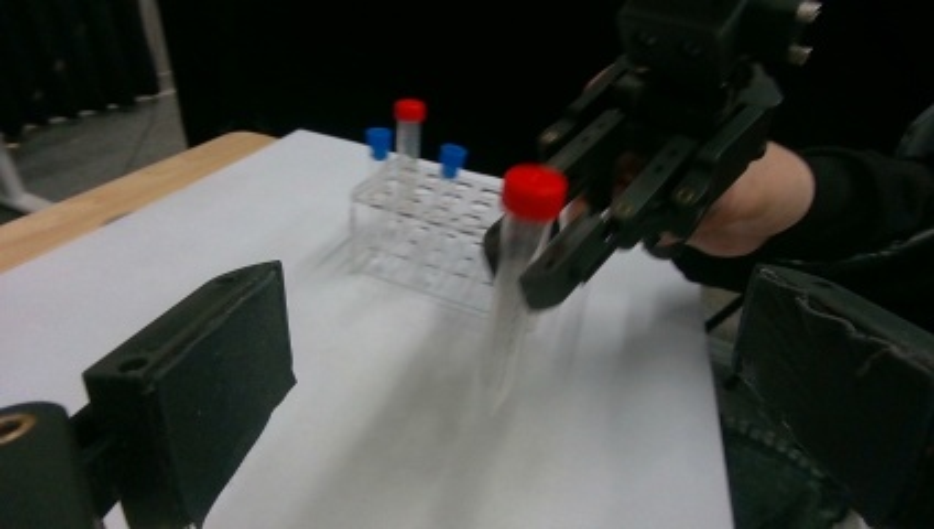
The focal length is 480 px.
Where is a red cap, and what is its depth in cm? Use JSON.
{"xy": [534, 181], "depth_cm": 16.0}
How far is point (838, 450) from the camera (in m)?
0.069
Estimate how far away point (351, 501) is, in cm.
23.7
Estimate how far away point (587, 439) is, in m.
0.287
